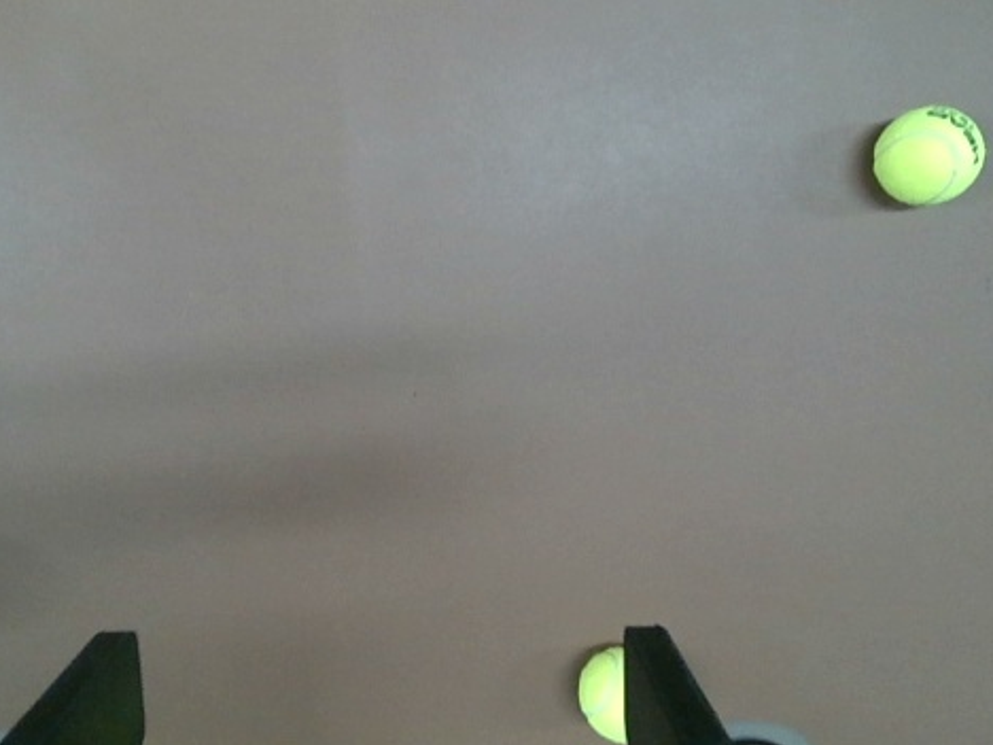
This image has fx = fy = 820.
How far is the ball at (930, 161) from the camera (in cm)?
55.8
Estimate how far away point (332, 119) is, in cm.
61.9
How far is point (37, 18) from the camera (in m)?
0.619
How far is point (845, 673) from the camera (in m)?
0.661
